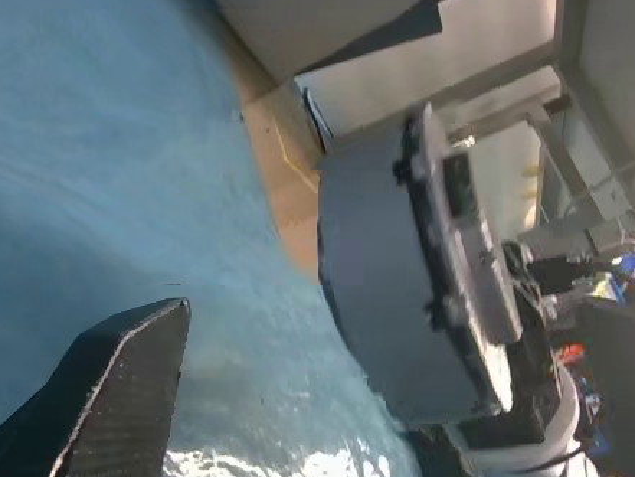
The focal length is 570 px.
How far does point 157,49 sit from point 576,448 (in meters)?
0.365

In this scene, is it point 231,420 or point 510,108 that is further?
point 510,108

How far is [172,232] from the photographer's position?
30.1 cm

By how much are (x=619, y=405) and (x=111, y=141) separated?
0.258 m

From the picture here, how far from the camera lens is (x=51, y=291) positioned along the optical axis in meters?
0.194

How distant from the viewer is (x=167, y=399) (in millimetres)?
91

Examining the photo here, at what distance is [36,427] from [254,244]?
13.79 inches

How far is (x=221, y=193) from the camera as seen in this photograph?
39.5 centimetres

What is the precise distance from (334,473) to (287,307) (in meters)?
0.122

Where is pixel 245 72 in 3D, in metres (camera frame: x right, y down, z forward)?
(-0.078, -0.179, 0.620)

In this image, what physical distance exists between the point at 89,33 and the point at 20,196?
14.9 cm

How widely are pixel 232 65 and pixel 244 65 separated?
0.050 m

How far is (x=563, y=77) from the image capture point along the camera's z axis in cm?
92.4

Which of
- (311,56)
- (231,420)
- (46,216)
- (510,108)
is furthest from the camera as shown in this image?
(510,108)

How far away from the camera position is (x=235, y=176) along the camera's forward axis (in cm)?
44.3

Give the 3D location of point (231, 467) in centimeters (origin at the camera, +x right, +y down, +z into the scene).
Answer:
(-3.9, 10.4, 25.1)

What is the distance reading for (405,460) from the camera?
559 millimetres

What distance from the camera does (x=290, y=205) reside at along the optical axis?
56.3 cm

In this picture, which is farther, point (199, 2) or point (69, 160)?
point (199, 2)

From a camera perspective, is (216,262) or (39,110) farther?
(216,262)

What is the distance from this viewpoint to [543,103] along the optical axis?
1.062 m

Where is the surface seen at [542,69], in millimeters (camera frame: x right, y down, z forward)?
(383, -287, 974)

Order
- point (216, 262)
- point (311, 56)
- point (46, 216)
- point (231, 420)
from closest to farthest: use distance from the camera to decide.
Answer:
1. point (46, 216)
2. point (231, 420)
3. point (216, 262)
4. point (311, 56)
